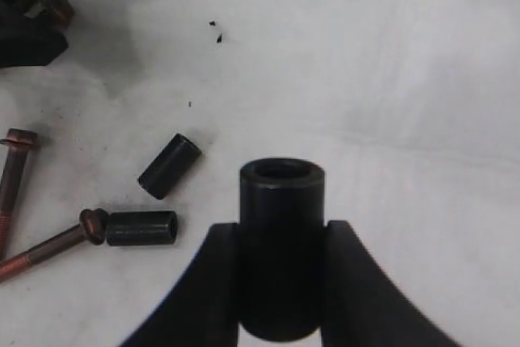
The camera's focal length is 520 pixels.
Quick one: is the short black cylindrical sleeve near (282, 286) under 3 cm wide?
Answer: Yes.
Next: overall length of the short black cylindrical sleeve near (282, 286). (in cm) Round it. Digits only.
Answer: 4
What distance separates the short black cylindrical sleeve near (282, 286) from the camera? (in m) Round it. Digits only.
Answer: 0.10
